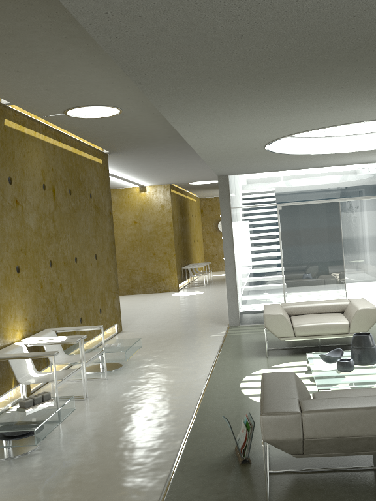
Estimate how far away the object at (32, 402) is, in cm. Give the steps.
Edge pixels: (18, 407), (51, 397)
Actual size ≈ 29.8 cm
Apparent size = √((51 - 18)² + (407 - 397)²) = 34 px
Focal length ≈ 580 px
Distance = focal length · actual size / apparent size = 580 · 29.8 / 34 = 508.4 cm
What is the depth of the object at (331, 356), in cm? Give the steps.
Edge pixels: (321, 358), (343, 350)
Actual size ≈ 25.4 cm
Apparent size = √((343 - 321)² + (358 - 350)²) = 23 px
Distance = focal length · actual size / apparent size = 580 · 25.4 / 23 = 640.5 cm
